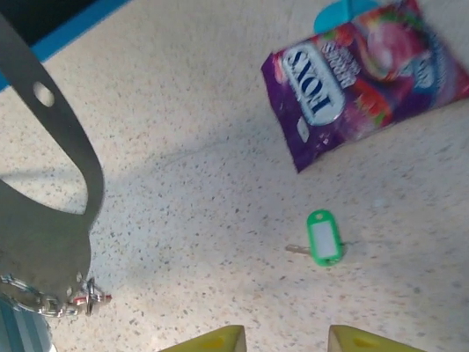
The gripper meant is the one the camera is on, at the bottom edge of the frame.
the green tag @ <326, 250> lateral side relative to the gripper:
right
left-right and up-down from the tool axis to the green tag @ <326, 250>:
right by 1.3 inches, down by 2.7 inches
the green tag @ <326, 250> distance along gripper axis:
6.1 inches
